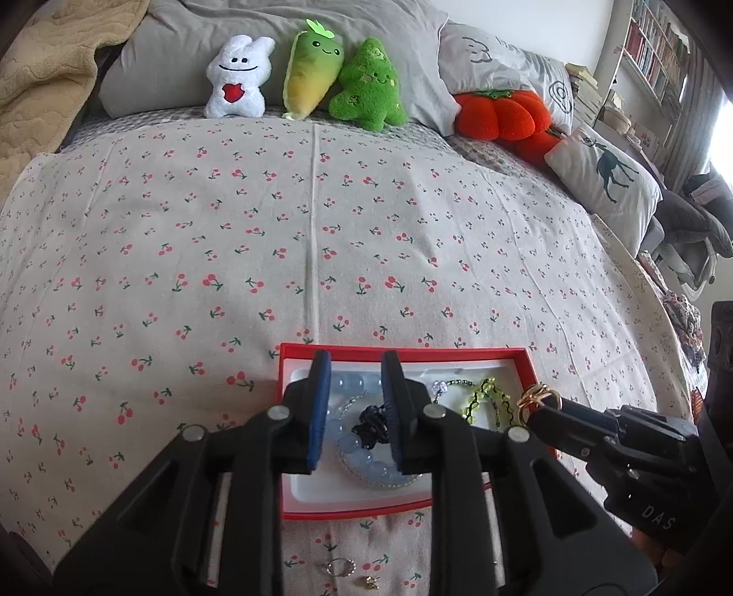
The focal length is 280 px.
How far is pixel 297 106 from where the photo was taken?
1.392 feet

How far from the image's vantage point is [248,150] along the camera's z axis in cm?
29.6

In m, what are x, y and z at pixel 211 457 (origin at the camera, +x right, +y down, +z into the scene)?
(-0.040, 0.047, 0.061)

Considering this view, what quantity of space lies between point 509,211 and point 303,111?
39.7cm

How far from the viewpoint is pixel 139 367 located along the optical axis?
15.3cm

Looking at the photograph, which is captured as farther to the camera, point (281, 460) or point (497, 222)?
point (497, 222)

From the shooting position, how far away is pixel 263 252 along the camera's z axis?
24.1 cm

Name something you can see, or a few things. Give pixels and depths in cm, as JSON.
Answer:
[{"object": "red box", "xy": [353, 509], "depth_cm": 10.6}]

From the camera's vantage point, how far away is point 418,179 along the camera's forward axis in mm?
343

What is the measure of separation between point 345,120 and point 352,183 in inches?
10.64

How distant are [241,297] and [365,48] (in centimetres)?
52.2

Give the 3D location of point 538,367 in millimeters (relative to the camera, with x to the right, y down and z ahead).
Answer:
(194, 82, 242)

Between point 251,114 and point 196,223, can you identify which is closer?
point 196,223

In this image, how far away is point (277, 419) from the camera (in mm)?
74

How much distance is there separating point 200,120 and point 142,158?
110 mm

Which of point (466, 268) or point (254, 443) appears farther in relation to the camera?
point (466, 268)

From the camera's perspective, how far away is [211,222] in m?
0.25

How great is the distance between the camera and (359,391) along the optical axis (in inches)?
5.89
